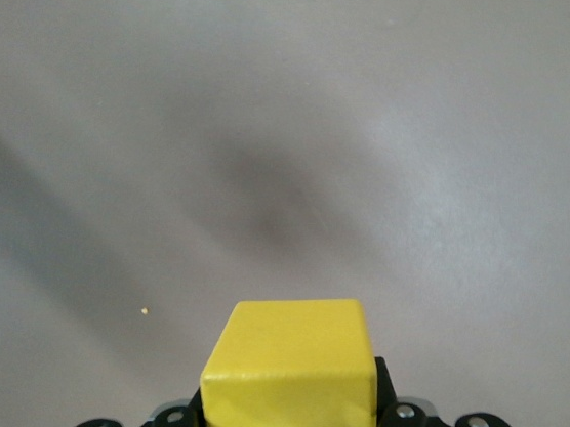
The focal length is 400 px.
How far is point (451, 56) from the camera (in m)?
0.276
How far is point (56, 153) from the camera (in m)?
0.312
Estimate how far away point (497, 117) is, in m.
0.280
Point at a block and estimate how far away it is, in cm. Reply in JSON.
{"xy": [288, 378], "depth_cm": 10.7}
